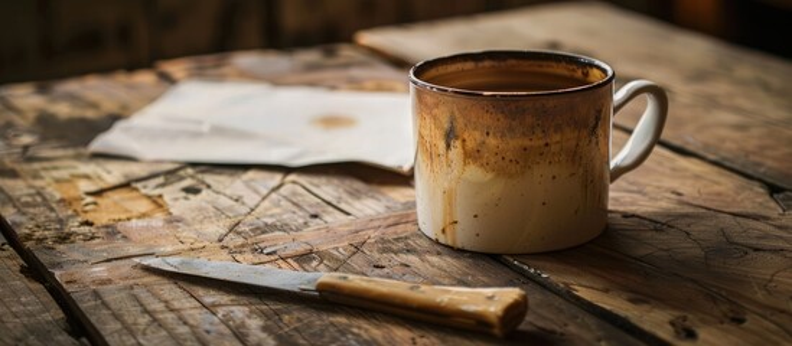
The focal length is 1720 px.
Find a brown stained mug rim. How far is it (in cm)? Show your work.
Pixel: (511, 56)
Edge pixels: (410, 72), (612, 69)
Apparent size = √((612 - 410)² + (72 - 69)²) = 202 px
True size ≈ 9.5 cm
Distance from the camera = focal length · true size / apparent size = 1720 · 9.5 / 202 = 80.9 cm
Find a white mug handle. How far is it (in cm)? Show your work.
Pixel: (642, 127)
Edge pixels: (615, 180), (651, 82)
Apparent size = √((651 - 615)² + (180 - 82)²) = 104 px
True size ≈ 5.0 cm
Distance from the camera = focal length · true size / apparent size = 1720 · 5.0 / 104 = 82.7 cm
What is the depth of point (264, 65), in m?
1.150
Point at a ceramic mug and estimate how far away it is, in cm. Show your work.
Pixel: (520, 149)
Edge pixels: (416, 169), (664, 117)
Apparent size = √((664 - 416)² + (169 - 117)²) = 253 px
True size ≈ 11.3 cm
Distance from the camera = focal length · true size / apparent size = 1720 · 11.3 / 253 = 76.8 cm
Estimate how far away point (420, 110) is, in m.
0.777
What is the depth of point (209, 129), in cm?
97.5
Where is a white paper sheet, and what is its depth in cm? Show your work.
Pixel: (267, 127)
Edge pixels: (94, 139), (408, 127)
Apparent size = √((408 - 94)² + (139 - 127)²) = 314 px
True size ≈ 17.8 cm
Distance from the camera = focal length · true size / apparent size = 1720 · 17.8 / 314 = 97.5 cm
